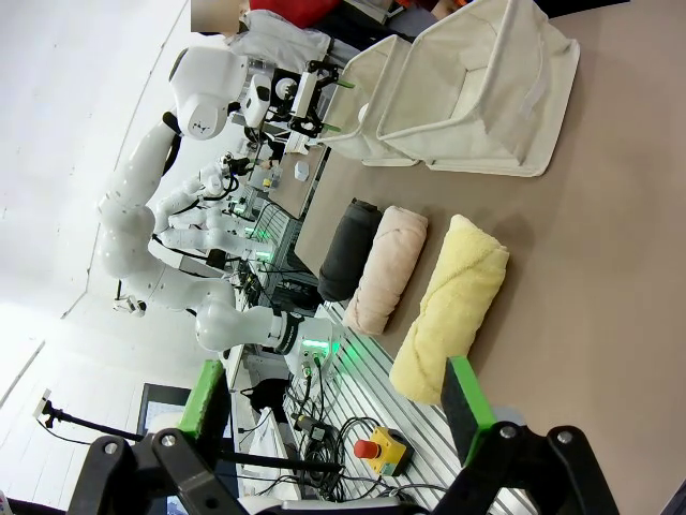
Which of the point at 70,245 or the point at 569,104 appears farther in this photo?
the point at 70,245

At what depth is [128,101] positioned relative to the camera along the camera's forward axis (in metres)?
3.88

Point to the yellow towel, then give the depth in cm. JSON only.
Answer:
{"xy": [451, 306], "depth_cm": 43.3}

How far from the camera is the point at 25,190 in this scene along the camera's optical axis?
12.203 ft

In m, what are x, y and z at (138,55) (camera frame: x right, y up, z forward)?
(-2.469, 2.529, 3.719)

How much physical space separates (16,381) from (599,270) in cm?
437.7

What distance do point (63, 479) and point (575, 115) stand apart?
135.91 inches

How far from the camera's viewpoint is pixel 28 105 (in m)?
3.41

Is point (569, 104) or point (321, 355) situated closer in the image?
point (569, 104)

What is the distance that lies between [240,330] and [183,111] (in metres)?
0.61

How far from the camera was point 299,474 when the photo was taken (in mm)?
1019

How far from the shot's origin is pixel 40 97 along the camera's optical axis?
3.44m

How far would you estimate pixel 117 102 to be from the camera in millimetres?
3837

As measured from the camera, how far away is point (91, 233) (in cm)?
424.2

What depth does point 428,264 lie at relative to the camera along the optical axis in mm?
602

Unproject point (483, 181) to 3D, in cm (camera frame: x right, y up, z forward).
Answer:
(20.1, 12.4, 53.4)

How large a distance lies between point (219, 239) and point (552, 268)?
211.6 centimetres

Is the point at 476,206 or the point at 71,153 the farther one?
the point at 71,153
